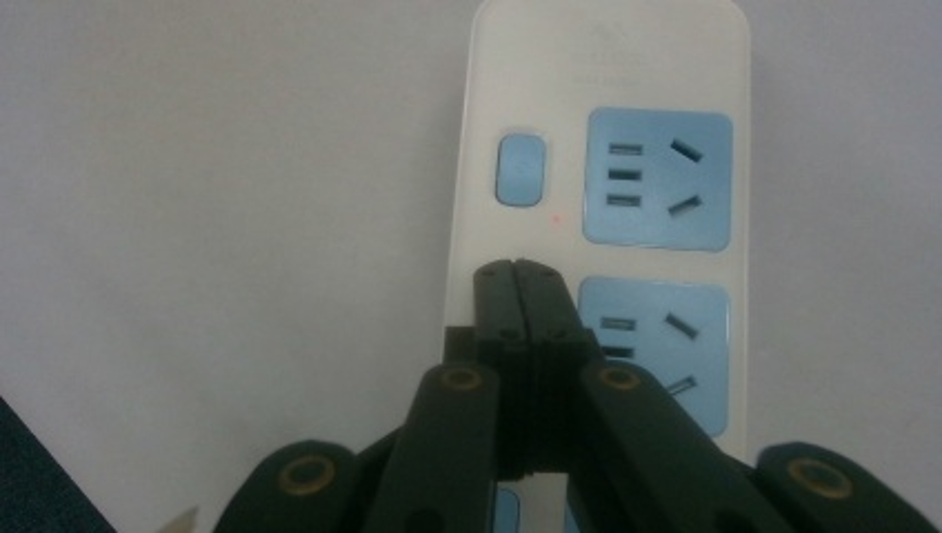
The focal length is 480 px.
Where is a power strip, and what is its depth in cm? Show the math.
Location: (603, 187)
Endpoints: (454, 225), (745, 228)
Span in pixels = √((745 - 454)² + (228 - 225)²) = 291 px
Actual span ≈ 6.8 cm
Depth = focal length × actual span / span in pixels = 480 × 6.8 / 291 = 11.2 cm
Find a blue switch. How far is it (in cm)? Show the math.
Location: (520, 161)
Endpoints: (518, 206), (523, 135)
Span in pixels = √((523 - 518)² + (206 - 135)²) = 71 px
Actual span ≈ 1.8 cm
Depth = focal length × actual span / span in pixels = 480 × 1.8 / 71 = 12.2 cm
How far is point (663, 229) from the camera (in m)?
0.113
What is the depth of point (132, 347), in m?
0.147
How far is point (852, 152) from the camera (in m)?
0.142
